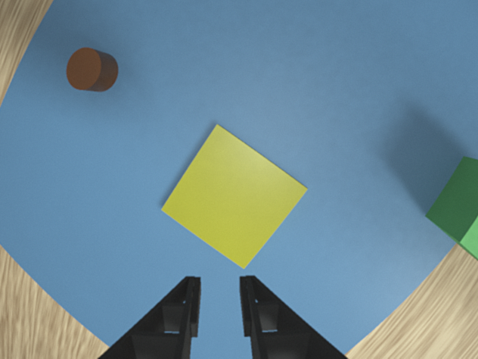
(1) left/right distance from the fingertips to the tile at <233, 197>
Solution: 0.9 centimeters right
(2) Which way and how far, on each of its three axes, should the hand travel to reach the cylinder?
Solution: 8.6 centimeters left, 9.2 centimeters up and 10.0 centimeters forward
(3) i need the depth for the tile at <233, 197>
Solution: 21.3 centimeters
